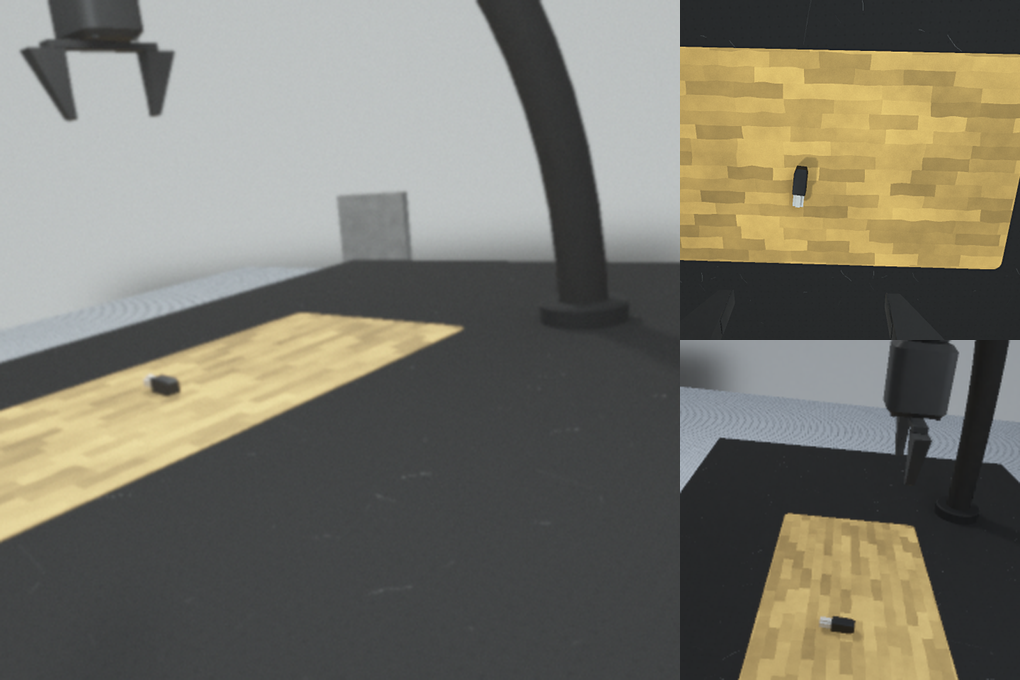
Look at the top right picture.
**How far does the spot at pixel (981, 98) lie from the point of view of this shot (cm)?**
37.1 cm

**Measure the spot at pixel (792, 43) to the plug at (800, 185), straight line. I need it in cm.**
14.4 cm

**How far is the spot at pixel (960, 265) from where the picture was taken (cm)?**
43.8 cm

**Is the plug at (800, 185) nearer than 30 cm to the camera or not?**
No

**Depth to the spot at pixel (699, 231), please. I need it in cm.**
41.4 cm

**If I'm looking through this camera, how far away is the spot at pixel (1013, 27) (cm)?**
35.0 cm

